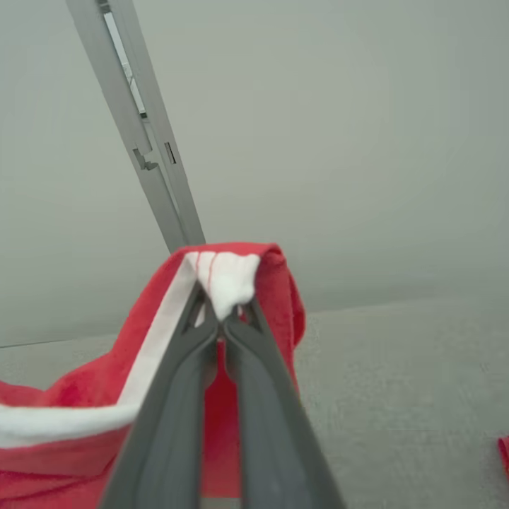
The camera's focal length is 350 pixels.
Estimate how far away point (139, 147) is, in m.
0.554
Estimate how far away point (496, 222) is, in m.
0.555
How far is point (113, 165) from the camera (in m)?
0.580
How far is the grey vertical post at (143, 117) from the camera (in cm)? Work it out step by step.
Actual size ≈ 8.0 cm
Edge pixels: (117, 127), (165, 110)
Size in the image = sqrt((165 - 117)^2 + (127 - 110)^2) = 51 px
Depth = focal length * actual size / size in the image = 350 * 8.0 / 51 = 54.9 cm
